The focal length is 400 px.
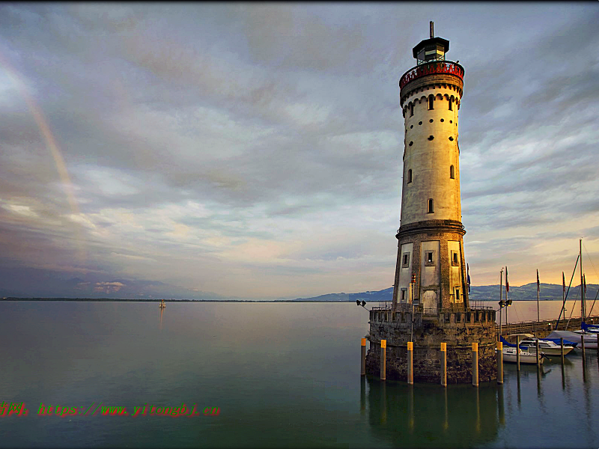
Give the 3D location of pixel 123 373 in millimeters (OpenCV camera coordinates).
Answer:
(-20541, 17477, 45136)

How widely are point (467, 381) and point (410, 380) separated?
5.04 meters

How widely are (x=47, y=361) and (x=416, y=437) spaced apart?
48802mm

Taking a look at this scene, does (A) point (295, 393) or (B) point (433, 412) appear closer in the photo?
(B) point (433, 412)

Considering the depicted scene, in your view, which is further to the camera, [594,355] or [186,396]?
[594,355]

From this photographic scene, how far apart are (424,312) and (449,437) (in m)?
13.2

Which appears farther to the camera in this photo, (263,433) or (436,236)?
(436,236)

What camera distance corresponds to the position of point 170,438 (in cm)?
2470

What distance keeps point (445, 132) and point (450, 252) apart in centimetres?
1193

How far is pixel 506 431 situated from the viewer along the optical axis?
92.3 ft

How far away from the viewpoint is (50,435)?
82.2 ft

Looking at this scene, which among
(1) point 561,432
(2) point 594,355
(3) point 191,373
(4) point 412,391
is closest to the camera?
(1) point 561,432

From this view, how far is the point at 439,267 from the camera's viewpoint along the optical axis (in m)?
38.8

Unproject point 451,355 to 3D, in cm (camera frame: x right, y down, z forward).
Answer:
(1320, 1144, 3541)

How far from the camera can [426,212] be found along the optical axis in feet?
131

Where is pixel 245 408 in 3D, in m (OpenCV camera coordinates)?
(-4.38, 14.98, 32.02)

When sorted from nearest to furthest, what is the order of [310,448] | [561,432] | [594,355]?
[310,448] < [561,432] < [594,355]

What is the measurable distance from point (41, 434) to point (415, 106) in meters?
42.4

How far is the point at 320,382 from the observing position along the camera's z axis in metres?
42.5

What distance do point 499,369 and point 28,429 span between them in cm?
3805

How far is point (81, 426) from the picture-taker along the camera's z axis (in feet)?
87.8

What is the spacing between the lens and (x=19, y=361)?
2008 inches

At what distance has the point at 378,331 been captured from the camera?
38.5 meters
